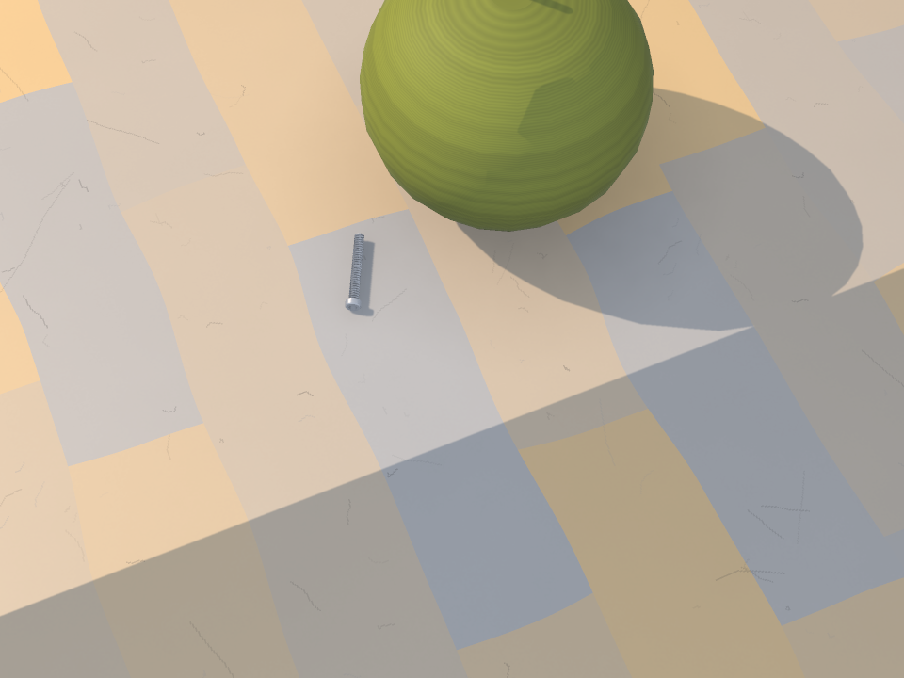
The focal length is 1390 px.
[request] Let me know the depth of the bolt at <355, 274>. I need it in cm. A rough figure will do. Number only.
[reply] 41
[request] What's the extra depth of the point at <643, 149> beyond the point at <482, 96> (cm)? A rough figure will do. Number only.
[reply] 8
[request] Looking at this photo, what's the depth of the point at <573, 562> (cm)? A rough figure will do. Number only.
[reply] 37
[request] From the camera, how far is the point at <155, 642> (cm)? A rough figure will do. Number only.
[reply] 36
[request] Depth estimate for the point at <106, 391>, please. I need it in cm. A rough figure will do. Number only.
[reply] 39
[request] Using depth, how far is the bolt at <355, 274> from the point at <573, 562> (cm)? A rough figure will do. Number only.
[reply] 11
[request] What's the depth to the point at <839, 372> (cm)? A rough figure will do. Number only.
[reply] 40
